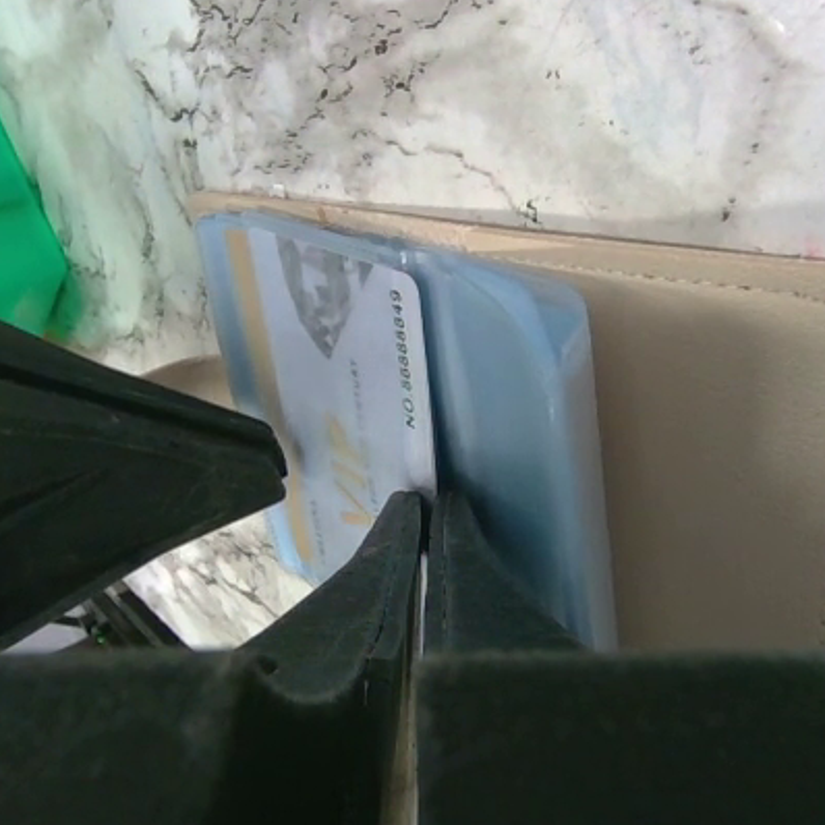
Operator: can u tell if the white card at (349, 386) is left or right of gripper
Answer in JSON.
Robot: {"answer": "left"}
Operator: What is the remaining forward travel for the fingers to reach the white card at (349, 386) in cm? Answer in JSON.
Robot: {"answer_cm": 2.1}
